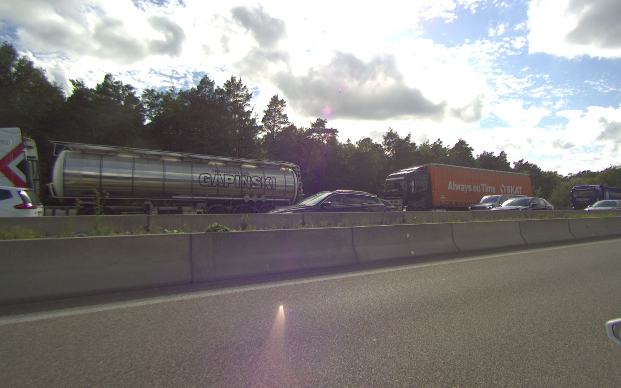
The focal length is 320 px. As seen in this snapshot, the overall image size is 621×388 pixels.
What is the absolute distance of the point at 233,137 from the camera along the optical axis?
51443 millimetres

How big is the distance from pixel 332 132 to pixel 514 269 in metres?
49.9

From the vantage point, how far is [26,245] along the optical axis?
447 centimetres

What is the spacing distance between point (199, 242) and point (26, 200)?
7483 millimetres

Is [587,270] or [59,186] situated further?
[59,186]

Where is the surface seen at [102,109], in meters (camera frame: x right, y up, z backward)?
(-25.56, 10.14, -38.62)

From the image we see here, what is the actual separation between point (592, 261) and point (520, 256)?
4.79 feet

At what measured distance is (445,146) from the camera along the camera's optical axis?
7843cm

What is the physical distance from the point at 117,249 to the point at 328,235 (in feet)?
13.0

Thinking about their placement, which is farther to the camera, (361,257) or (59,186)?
(59,186)

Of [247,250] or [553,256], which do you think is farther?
[553,256]

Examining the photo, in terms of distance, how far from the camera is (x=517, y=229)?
10.7 m

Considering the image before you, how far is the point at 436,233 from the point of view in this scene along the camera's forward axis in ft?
28.7

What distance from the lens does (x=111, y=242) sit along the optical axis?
494 cm

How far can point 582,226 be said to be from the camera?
1324 cm

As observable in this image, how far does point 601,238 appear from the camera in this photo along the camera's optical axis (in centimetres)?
1224

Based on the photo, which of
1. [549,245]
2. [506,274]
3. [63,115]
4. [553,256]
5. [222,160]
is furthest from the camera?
[63,115]

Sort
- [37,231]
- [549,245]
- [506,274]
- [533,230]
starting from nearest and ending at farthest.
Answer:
[37,231]
[506,274]
[549,245]
[533,230]

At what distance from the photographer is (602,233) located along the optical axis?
13.7 metres

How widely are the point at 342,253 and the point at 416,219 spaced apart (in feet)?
9.32

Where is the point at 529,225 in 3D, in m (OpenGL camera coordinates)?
(7.63, -0.98, -11.20)

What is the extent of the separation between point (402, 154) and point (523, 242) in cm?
6045

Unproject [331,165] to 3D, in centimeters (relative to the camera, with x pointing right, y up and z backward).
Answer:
(335, 547, -5782)
